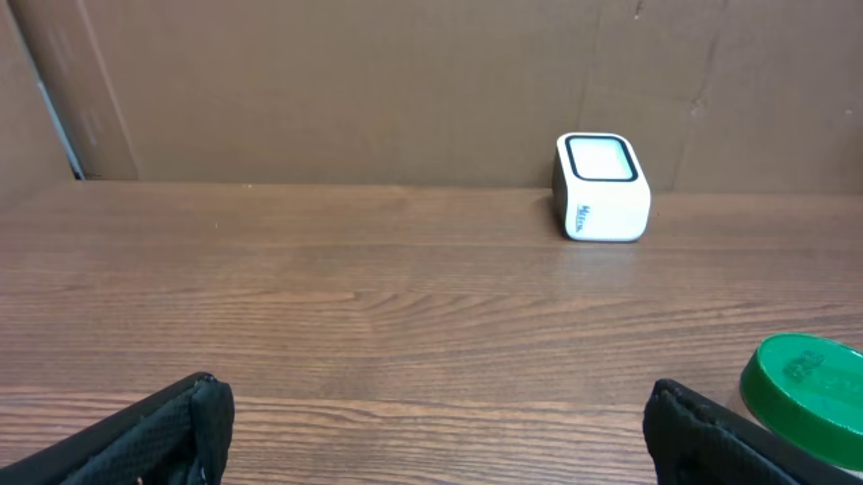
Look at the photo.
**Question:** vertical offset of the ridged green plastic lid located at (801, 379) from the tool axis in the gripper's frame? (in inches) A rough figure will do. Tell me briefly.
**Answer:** The gripper should go 3 in down.

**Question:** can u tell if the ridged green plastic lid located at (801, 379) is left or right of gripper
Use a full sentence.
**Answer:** The ridged green plastic lid located at (801, 379) lies to the gripper's right.

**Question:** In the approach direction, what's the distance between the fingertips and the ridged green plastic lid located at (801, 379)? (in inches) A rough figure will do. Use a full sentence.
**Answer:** The fingertips would draw even with the ridged green plastic lid located at (801, 379) after a forward move of 4 in.

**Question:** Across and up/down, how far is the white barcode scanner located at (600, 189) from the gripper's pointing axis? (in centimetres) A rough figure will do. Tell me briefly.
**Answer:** Go 18 cm right and 8 cm down.

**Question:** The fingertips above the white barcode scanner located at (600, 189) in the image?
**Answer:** No.

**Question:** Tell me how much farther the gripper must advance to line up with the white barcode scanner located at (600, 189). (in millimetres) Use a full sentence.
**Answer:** Ignoring sideways offset, the white barcode scanner located at (600, 189) is ahead of the fingertips along the gripper's axis by 379 mm.

